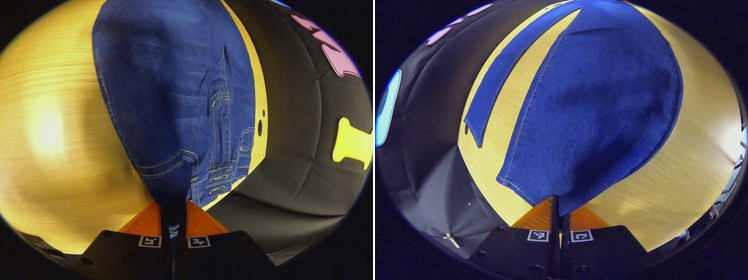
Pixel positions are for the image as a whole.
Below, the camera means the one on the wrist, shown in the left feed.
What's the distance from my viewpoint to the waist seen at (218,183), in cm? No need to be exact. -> About 18 cm from the camera.
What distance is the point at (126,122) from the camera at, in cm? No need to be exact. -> It's roughly 9 cm from the lens.
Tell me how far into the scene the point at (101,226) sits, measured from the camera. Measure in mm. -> Close to 85 mm.
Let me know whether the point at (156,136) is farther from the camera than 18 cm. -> No.
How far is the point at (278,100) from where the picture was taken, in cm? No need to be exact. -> 37 cm, roughly.
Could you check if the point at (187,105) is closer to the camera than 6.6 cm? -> No.
